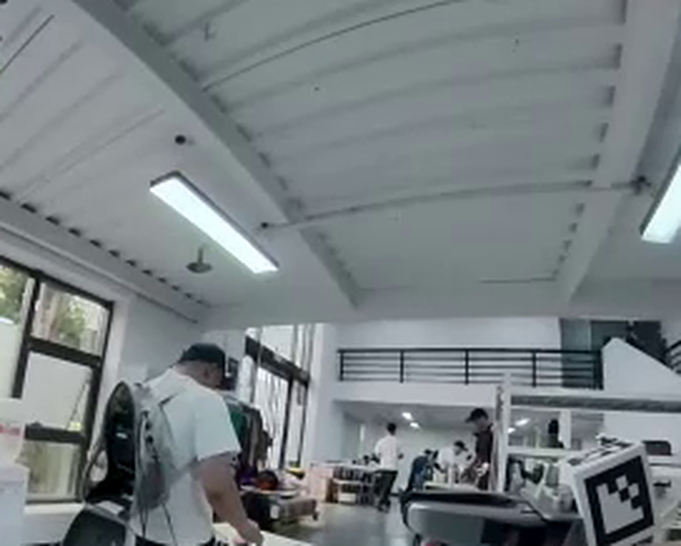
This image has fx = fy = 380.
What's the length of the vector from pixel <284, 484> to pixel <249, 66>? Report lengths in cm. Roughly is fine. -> 447 cm.
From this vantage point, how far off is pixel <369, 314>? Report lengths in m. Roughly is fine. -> 4.03 m.
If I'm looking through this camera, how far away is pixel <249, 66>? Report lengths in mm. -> 1758 mm.
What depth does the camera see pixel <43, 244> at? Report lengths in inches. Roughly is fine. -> 100 in.
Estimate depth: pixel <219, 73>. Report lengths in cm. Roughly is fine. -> 176 cm.
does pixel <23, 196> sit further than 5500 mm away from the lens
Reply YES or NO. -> NO.
